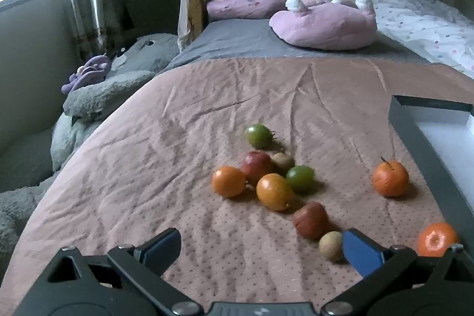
I'm curious, which is larger in real life, the pink plush cushion located at (324, 27) or the green tomato located at (258, 135)? Answer in JSON. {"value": "pink plush cushion"}
Horizontal centring check: should the pink plush cushion located at (324, 27) move left or right, with the camera held still? Answer in JSON. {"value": "left"}
Is the small tan fruit located at (331, 246) sitting left or right of the green tomato located at (258, 135) in the photo? Answer in JSON. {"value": "right"}
For the dark red fruit located at (311, 220) to end up horizontally centred in the image, which way sideways does it need to move? Answer in JSON. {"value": "left"}
quick one: in the image, would the small tan fruit located at (331, 246) go down or up to get to the pink plush cushion located at (324, 27)? Answer in JSON. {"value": "up"}
The green tomato located at (258, 135) is where the small tan fruit located at (331, 246) needs to go. Does it have to move closer to the camera or farther from the camera? Answer in JSON. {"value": "farther"}
With respect to the picture, does the green tomato located at (258, 135) head down or up to reach the pink plush cushion located at (324, 27)? Answer in JSON. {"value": "up"}
which direction in depth does the dark red fruit located at (311, 220) travel to get to the pink plush cushion located at (324, 27): farther from the camera or closer to it? Answer in JSON. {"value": "farther"}
